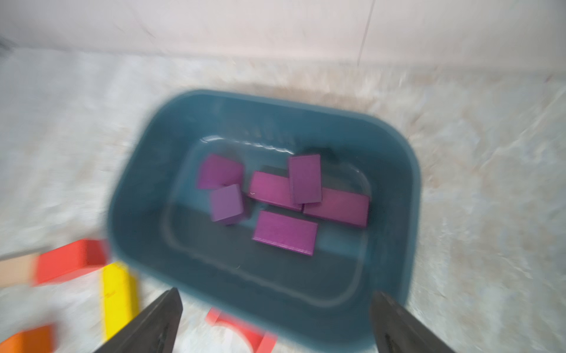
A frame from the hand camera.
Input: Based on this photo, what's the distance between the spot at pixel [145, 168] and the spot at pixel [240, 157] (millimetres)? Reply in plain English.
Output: The spot at pixel [240, 157] lies at a distance from the spot at pixel [145, 168] of about 108 mm.
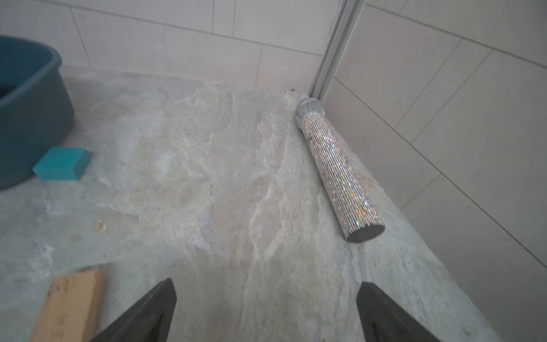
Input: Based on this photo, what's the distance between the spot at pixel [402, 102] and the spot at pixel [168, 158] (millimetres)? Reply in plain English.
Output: The spot at pixel [168, 158] lies at a distance from the spot at pixel [402, 102] of about 356 mm.
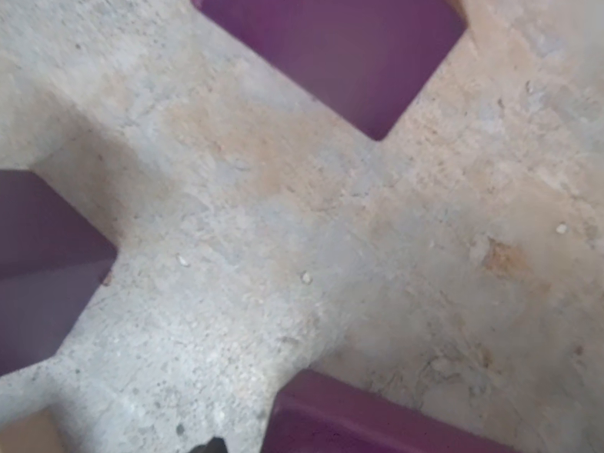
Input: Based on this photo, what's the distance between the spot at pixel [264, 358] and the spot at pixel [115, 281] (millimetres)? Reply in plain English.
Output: The spot at pixel [115, 281] lies at a distance from the spot at pixel [264, 358] of about 38 mm.
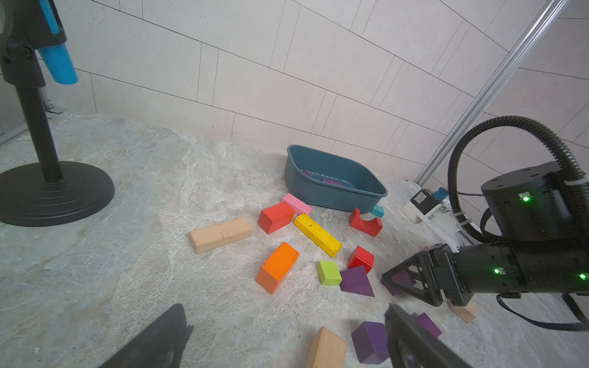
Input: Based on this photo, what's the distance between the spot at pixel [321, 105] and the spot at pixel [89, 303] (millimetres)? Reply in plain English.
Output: The spot at pixel [89, 303] lies at a distance from the spot at pixel [321, 105] of about 654 mm.
